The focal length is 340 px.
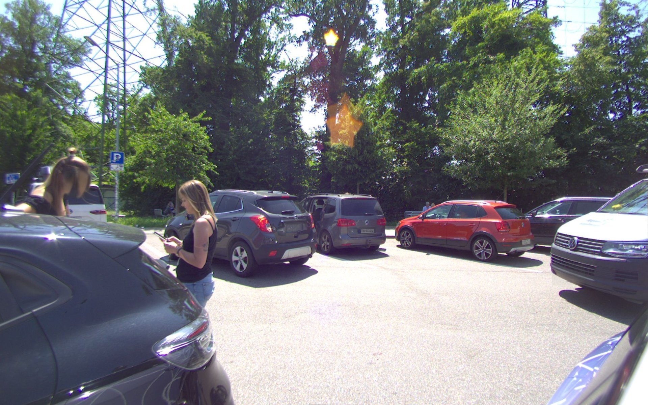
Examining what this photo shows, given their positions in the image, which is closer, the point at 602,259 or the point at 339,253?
the point at 602,259

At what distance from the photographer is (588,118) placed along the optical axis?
21.0m

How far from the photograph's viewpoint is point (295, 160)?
91.4 ft

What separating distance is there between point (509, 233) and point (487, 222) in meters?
0.53

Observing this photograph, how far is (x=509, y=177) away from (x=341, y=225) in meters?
13.4

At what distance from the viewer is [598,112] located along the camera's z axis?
20.8 metres

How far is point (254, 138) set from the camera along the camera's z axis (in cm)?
2695

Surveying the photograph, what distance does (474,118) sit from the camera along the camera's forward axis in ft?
57.7

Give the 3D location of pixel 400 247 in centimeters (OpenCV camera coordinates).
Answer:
(248, 145, 1034)

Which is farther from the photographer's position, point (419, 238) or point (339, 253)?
point (419, 238)

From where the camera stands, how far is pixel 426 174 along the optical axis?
80.4ft

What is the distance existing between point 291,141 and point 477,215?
760 inches

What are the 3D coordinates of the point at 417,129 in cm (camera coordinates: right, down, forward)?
(748, -509, 2550)

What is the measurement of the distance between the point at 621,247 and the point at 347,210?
5.83 meters

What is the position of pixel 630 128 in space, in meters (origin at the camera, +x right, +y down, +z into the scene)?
(18.49, -4.03, 19.95)

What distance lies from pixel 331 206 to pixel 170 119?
41.3 ft

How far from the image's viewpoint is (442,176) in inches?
939

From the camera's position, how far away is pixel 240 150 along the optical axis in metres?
27.4

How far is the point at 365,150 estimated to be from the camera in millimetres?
17686

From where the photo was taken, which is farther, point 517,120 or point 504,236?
point 517,120

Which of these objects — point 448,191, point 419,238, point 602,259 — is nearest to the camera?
point 602,259

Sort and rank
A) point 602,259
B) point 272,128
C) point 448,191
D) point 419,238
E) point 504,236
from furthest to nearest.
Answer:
point 272,128 > point 448,191 > point 419,238 > point 504,236 > point 602,259

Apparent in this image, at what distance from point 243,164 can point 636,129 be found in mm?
24915
